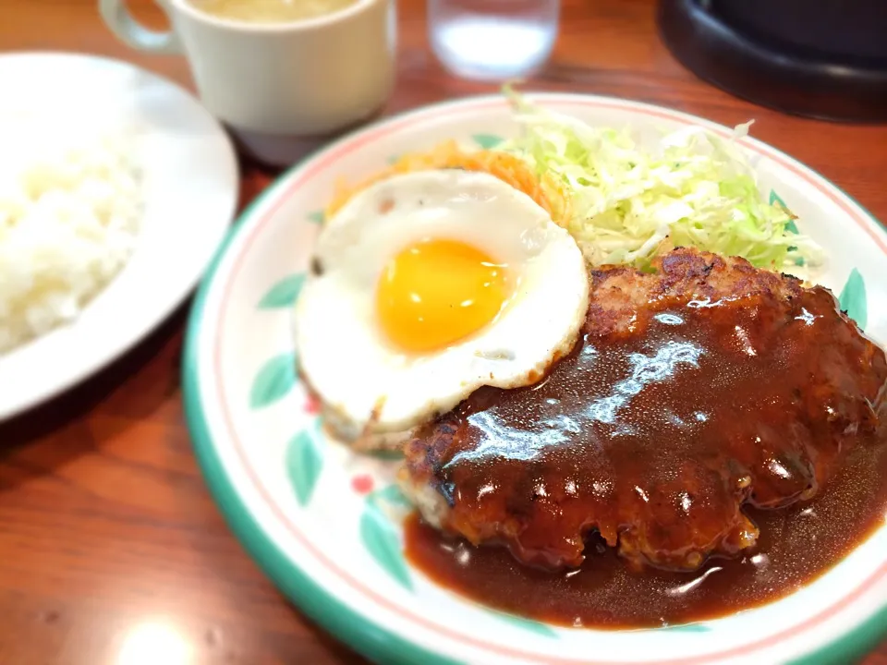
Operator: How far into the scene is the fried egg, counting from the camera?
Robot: Approximately 10.7 inches.
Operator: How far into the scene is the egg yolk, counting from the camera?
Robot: Approximately 10.8 inches.
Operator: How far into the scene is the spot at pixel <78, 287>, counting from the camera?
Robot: Approximately 11.2 inches.
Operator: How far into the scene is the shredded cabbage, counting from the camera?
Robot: Approximately 11.7 inches.
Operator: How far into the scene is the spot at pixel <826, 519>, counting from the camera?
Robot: Approximately 9.1 inches.
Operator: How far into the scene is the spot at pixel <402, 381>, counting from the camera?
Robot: Approximately 10.2 inches.
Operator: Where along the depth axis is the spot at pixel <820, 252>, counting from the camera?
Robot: Approximately 11.2 inches.
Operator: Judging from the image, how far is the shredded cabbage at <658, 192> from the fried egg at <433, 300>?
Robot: Approximately 3.3 inches.
